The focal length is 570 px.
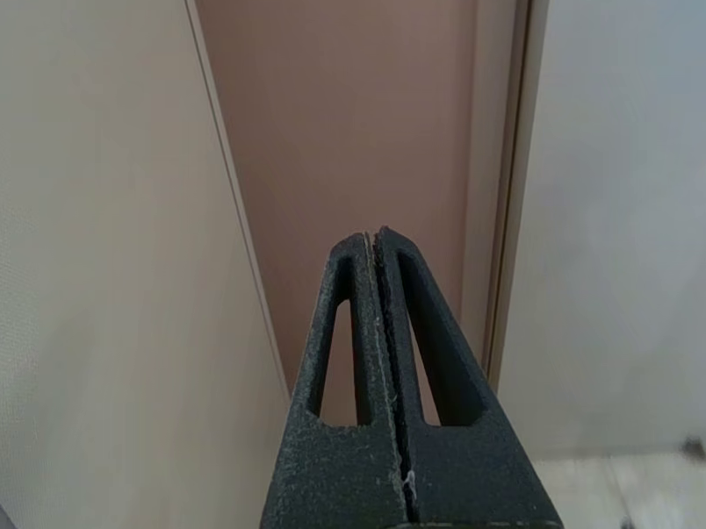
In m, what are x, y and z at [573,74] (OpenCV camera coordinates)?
(0.198, -0.172, 0.528)

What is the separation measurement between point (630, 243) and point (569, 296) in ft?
0.295

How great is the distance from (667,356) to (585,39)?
42.7 centimetres

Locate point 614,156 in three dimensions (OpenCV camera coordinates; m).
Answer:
(0.255, -0.105, 0.573)

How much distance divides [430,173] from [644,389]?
0.422 m

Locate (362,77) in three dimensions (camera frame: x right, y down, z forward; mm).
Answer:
(9, -188, 578)

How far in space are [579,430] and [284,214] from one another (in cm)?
51.4

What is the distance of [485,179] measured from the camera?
62.2 centimetres

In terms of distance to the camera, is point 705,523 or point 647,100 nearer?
point 647,100

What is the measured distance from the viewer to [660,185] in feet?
1.934

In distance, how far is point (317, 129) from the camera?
2.011 feet

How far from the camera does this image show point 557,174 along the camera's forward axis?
0.589 m

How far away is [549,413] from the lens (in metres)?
0.797

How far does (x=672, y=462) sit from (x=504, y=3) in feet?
2.263

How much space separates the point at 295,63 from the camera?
57.7cm

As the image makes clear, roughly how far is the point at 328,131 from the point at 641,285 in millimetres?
394

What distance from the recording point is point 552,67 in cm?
52.6

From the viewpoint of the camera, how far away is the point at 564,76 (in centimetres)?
53.0

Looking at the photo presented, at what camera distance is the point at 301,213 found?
0.673 meters
